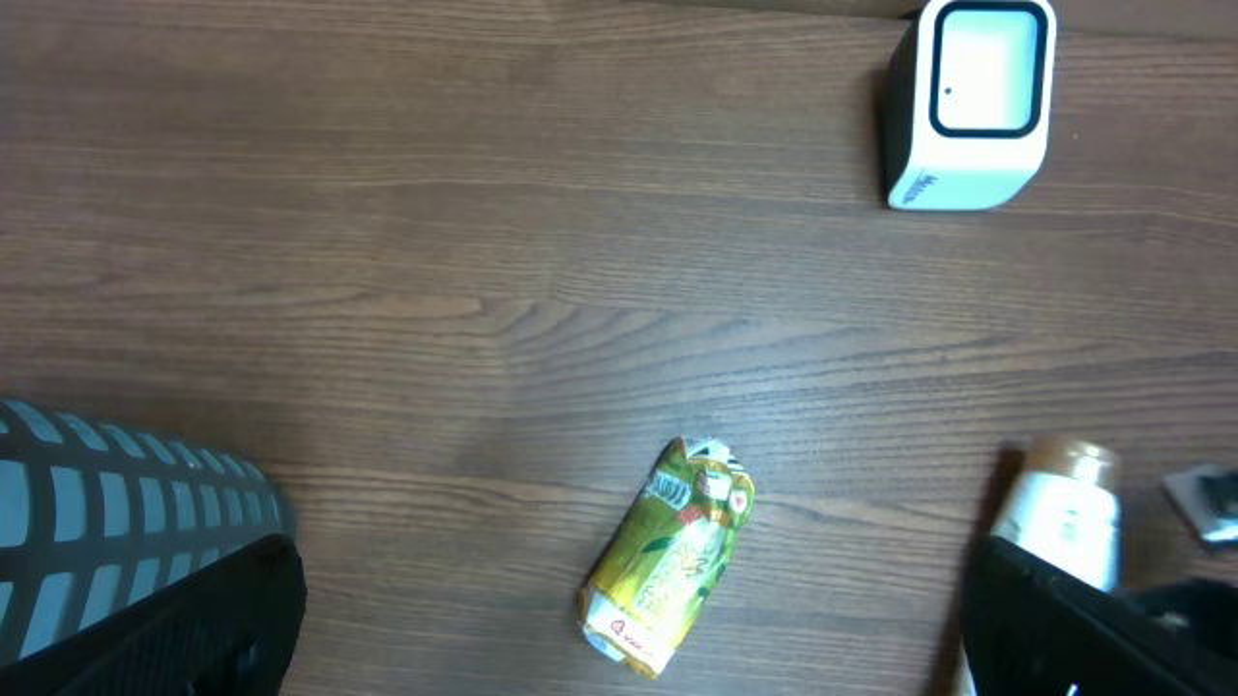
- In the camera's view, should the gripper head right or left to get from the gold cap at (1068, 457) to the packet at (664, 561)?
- Left
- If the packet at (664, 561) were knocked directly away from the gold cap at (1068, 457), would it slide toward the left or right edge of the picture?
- Left
